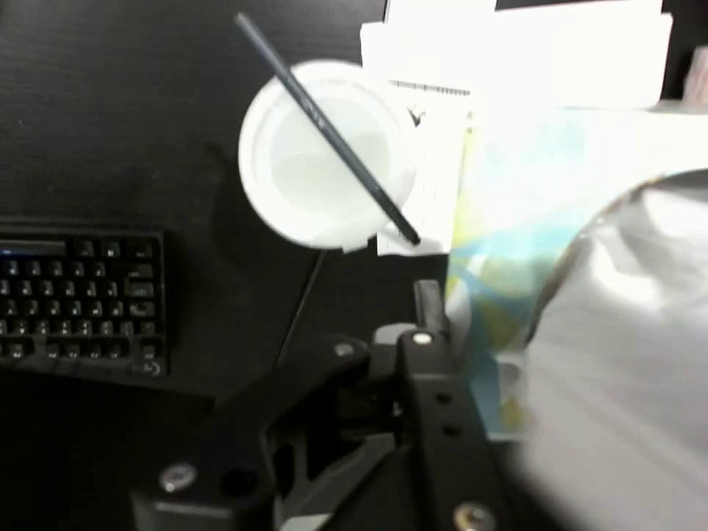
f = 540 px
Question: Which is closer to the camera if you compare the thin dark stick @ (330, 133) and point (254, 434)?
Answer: Point (254, 434).

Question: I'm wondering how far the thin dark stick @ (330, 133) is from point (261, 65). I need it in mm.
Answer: 227 millimeters.

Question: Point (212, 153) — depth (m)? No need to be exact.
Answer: 0.51 meters.

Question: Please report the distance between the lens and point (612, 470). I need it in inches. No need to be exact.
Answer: 3 inches.

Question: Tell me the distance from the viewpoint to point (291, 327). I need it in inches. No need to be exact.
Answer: 23 inches.

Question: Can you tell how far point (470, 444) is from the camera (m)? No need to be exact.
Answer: 0.09 meters.

